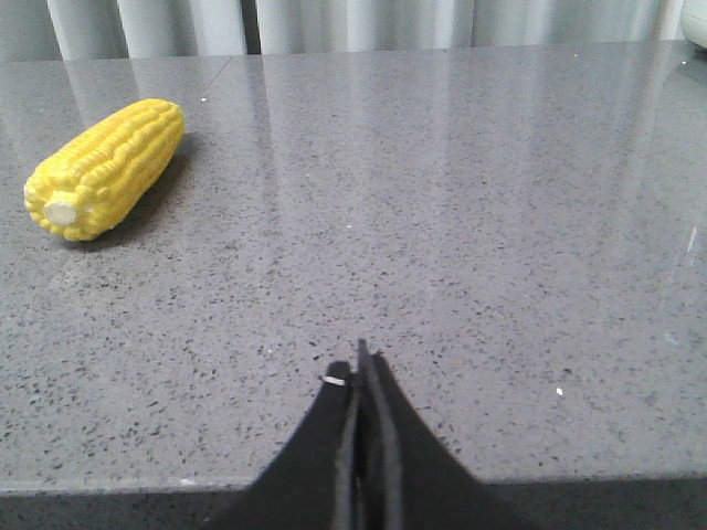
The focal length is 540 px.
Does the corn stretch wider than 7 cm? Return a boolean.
False

